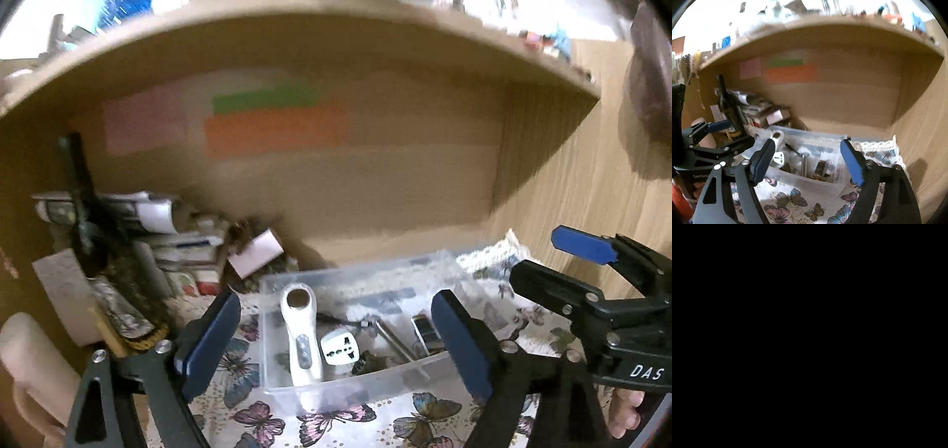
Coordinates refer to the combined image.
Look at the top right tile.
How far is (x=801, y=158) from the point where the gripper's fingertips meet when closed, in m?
0.214

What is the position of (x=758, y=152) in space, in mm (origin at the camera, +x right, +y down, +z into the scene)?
(-45, 35, 86)

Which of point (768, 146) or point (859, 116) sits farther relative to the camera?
point (859, 116)

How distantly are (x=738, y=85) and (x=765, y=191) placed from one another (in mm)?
511

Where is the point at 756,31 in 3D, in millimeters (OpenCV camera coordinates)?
(-89, -144, 126)

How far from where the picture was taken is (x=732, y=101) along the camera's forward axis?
1.047 feet

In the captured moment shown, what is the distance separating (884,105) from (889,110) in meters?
0.033

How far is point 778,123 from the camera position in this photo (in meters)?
0.409

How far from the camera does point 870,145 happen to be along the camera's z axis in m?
0.318

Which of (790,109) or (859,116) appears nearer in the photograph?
(859,116)

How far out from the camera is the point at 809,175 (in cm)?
25.9

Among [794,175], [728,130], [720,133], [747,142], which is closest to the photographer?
[747,142]

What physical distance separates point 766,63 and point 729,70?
0.268 metres

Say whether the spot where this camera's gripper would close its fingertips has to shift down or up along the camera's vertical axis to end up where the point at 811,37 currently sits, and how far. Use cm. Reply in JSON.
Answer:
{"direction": "up", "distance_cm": 20.5}

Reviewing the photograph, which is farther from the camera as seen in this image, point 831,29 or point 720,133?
point 720,133

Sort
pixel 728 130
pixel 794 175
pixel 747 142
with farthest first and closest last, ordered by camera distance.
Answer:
pixel 728 130, pixel 794 175, pixel 747 142

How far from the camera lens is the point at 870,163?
0.071 metres

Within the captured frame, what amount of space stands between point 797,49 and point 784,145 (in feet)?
1.139

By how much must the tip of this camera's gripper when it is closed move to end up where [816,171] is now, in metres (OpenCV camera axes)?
(0.022, 0.117, 0.129)

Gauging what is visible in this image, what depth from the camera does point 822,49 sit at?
30.3cm

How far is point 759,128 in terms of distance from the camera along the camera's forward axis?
385 mm

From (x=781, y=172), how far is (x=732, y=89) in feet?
1.773

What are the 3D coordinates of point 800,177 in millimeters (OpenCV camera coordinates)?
(-14, 126, 184)

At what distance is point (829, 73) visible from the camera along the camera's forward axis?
0.336 m

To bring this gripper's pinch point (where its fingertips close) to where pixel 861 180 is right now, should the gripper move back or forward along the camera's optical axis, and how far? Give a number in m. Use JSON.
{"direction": "back", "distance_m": 0.072}

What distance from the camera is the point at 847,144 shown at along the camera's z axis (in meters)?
0.102

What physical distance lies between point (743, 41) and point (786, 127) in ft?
1.062
